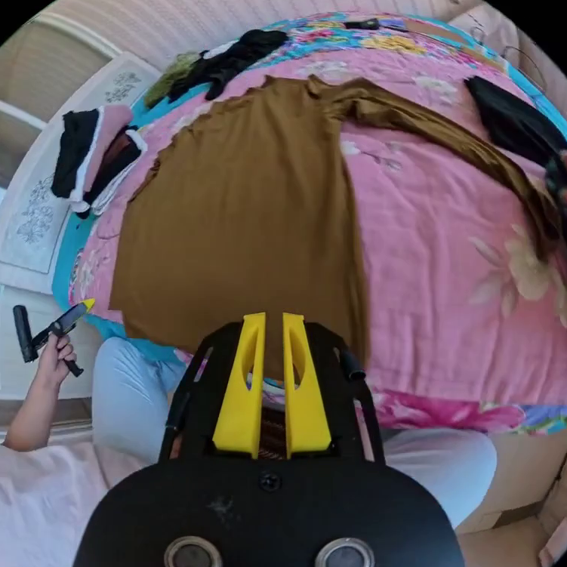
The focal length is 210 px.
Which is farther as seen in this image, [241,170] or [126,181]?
[126,181]

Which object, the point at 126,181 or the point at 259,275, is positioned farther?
the point at 126,181

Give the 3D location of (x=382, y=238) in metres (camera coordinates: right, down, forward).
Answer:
(0.113, -0.053, 0.230)

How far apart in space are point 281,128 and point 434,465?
1.807 ft

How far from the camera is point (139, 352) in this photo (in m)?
0.439

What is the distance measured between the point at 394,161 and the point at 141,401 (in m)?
0.621

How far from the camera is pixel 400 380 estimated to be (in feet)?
0.637

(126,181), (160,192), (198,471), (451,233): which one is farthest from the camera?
(126,181)

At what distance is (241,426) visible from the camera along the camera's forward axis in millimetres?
57

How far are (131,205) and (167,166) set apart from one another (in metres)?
0.141

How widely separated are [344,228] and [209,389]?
23.2cm

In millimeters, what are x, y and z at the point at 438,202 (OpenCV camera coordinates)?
(188, -104, 215)

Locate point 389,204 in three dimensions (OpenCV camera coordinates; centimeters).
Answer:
(12.8, -9.9, 23.7)

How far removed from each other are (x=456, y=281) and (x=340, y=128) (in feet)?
0.930

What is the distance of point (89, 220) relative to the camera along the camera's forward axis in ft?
2.135

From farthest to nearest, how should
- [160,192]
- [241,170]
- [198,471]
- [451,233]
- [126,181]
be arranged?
[126,181] > [160,192] > [241,170] > [451,233] > [198,471]

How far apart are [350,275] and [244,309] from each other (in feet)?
0.454

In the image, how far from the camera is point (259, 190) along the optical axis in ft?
1.031

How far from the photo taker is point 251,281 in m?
0.279

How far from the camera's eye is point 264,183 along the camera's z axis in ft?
1.030

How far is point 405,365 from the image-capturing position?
19.3 cm

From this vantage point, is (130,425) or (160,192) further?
(160,192)

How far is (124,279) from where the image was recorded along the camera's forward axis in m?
0.404
